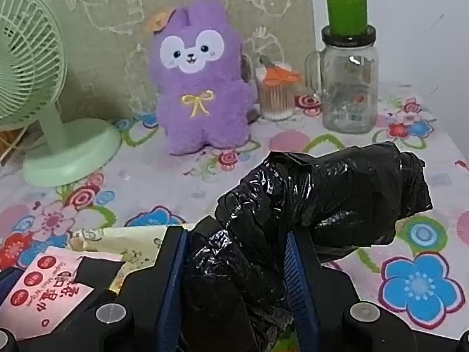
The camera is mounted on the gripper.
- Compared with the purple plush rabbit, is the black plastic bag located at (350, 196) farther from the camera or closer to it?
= closer
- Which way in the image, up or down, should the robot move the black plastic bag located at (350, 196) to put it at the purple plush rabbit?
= up
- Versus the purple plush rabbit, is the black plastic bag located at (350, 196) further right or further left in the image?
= right
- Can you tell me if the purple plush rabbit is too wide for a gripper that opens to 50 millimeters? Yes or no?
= yes
